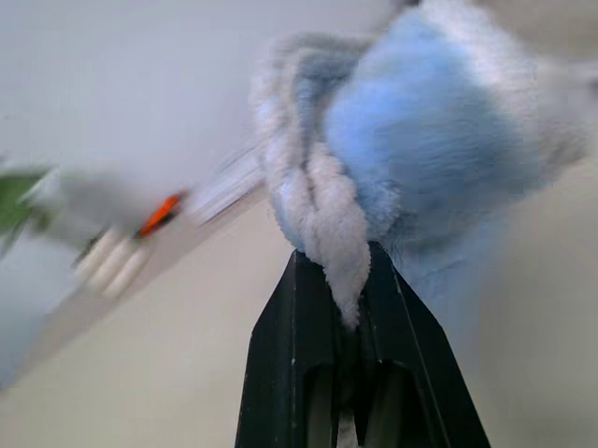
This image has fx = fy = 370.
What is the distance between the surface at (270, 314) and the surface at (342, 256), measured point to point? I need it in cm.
1.7 cm.
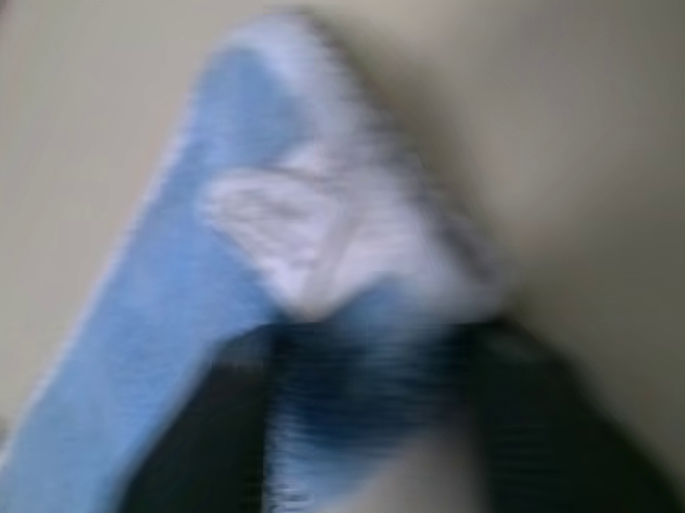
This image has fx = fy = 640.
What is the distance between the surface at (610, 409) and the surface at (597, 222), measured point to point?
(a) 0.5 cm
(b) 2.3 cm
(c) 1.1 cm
b
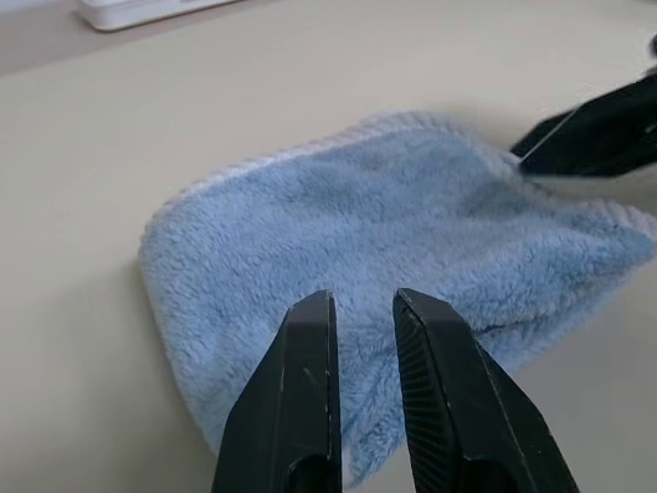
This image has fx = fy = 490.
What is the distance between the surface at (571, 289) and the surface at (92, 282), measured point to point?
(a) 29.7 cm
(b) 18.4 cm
b
